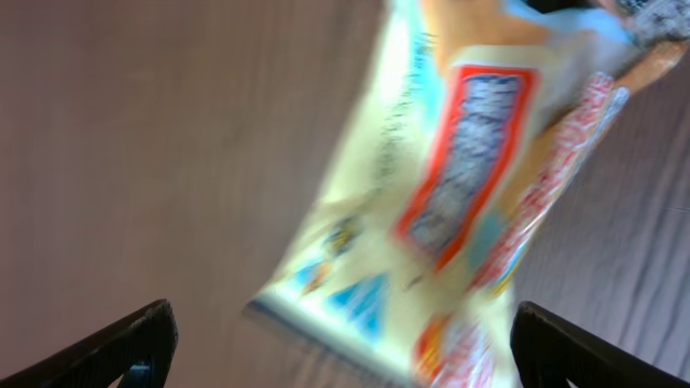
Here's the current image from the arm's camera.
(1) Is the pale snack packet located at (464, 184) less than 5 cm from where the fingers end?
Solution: no
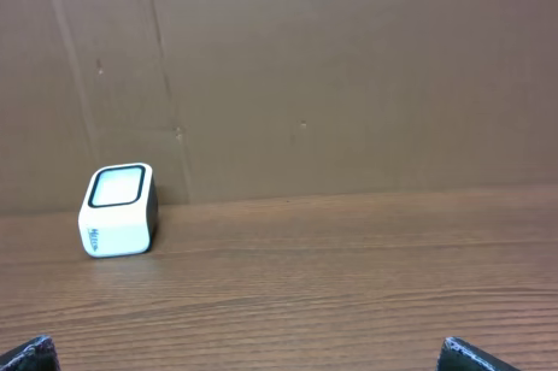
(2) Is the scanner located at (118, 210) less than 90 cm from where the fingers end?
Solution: yes
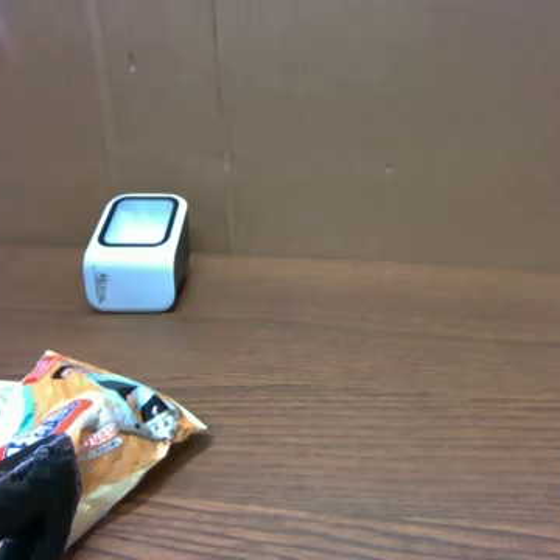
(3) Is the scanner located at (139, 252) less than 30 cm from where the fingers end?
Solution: no
